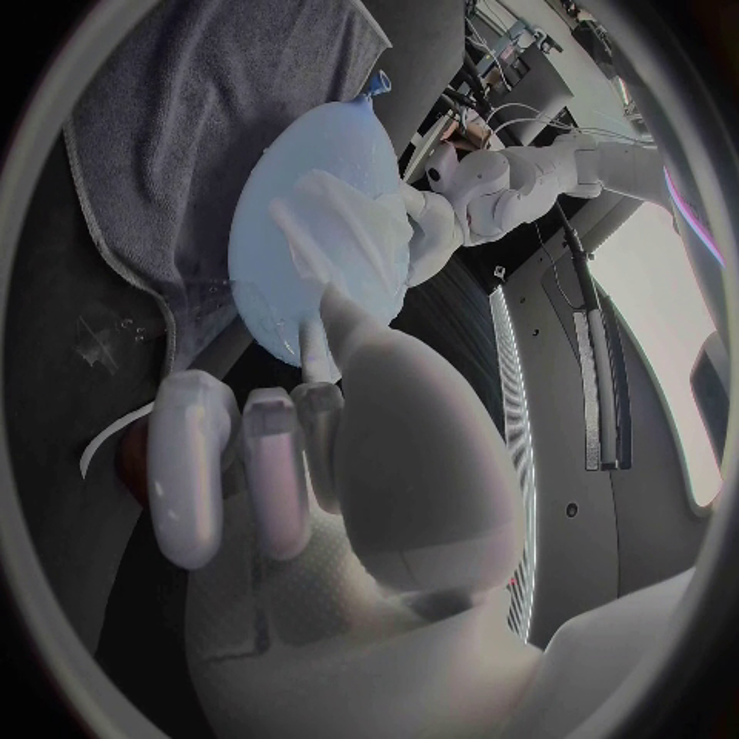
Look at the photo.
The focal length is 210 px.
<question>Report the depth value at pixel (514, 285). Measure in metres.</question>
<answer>2.082 metres</answer>
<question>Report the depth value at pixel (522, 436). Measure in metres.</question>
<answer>1.330 metres</answer>
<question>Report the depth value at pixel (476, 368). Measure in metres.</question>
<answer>1.574 metres</answer>
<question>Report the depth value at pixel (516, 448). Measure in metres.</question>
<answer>1.329 metres</answer>
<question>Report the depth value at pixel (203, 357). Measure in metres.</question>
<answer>0.229 metres</answer>
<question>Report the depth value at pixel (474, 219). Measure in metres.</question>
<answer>0.229 metres</answer>
